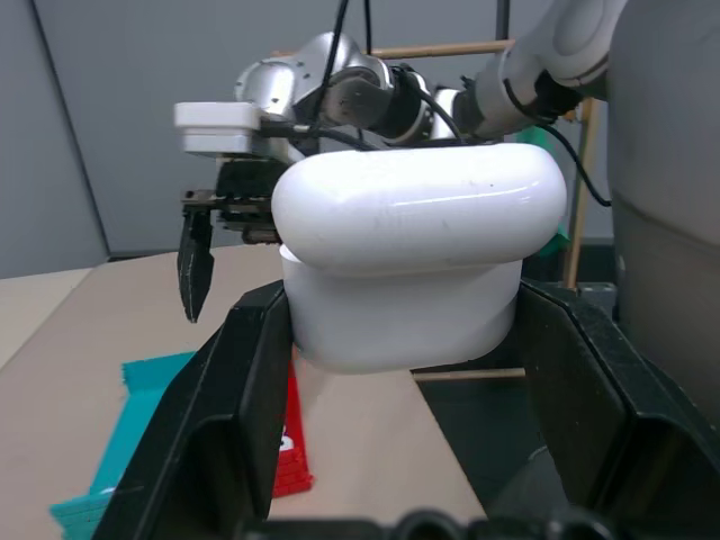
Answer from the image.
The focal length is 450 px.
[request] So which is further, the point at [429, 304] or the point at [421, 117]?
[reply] the point at [421, 117]
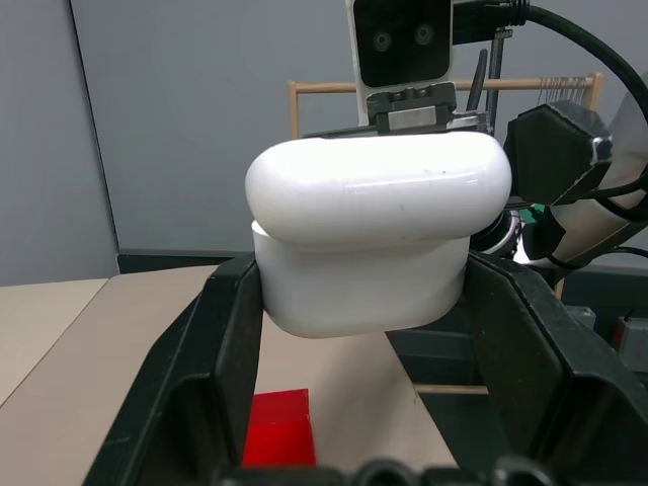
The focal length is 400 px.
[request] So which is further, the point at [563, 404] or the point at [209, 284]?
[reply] the point at [209, 284]
